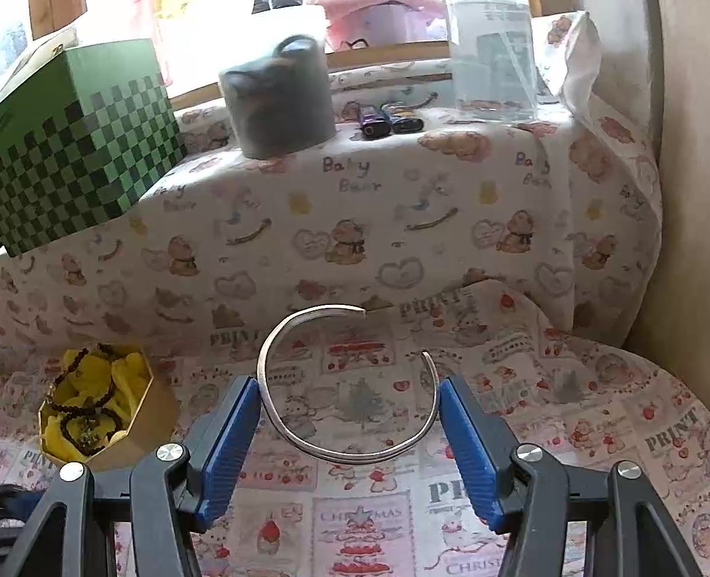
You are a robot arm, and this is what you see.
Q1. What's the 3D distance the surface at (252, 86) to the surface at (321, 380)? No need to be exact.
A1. 21 cm

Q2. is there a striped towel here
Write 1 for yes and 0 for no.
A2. 0

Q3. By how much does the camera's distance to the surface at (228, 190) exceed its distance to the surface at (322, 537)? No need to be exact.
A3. 8 cm

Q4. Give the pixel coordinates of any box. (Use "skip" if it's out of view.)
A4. (96, 409)

